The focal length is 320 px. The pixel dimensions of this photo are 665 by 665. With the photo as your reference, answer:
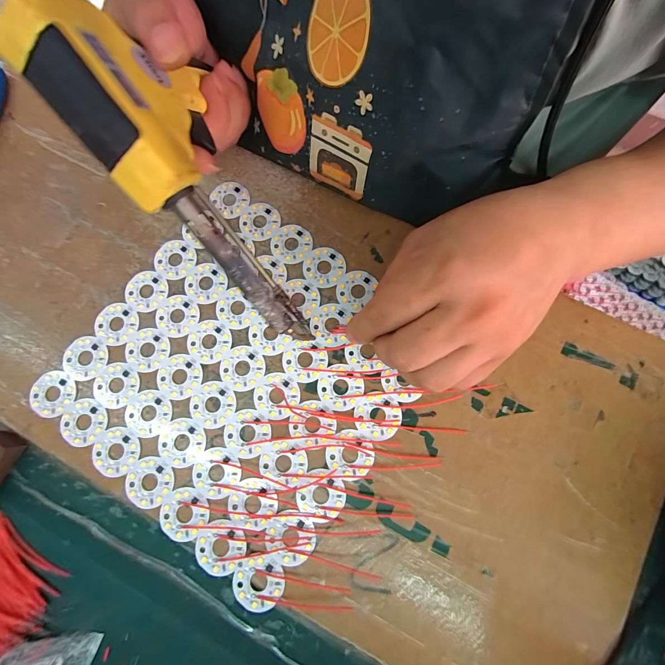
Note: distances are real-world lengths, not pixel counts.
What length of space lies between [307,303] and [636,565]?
261mm

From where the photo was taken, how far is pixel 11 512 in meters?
0.21

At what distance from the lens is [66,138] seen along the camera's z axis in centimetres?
26.5

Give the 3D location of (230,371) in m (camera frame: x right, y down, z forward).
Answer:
(-0.070, 0.027, 0.219)

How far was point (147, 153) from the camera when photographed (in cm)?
13.4

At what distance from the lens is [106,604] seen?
19.7 centimetres

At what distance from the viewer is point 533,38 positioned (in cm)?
12.8

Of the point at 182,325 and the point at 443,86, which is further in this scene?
the point at 182,325

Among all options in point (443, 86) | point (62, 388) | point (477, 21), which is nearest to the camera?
point (477, 21)

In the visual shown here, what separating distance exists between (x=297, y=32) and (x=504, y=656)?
375 millimetres

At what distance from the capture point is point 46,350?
22.5 cm

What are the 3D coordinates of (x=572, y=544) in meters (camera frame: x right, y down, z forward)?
(0.146, 0.129, 0.194)

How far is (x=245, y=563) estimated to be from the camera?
0.20 meters

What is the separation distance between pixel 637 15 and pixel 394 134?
0.345ft

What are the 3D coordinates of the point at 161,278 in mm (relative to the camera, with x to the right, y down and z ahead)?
(-125, -40, 233)

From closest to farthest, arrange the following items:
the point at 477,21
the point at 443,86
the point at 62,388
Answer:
the point at 477,21, the point at 443,86, the point at 62,388

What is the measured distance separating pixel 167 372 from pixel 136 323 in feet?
0.14

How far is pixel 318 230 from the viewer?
0.787 feet

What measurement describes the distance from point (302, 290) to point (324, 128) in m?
0.10

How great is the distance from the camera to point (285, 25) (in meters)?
0.18

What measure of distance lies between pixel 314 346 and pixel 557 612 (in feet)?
0.70

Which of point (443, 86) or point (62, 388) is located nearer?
point (443, 86)

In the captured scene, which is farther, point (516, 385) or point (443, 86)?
point (516, 385)
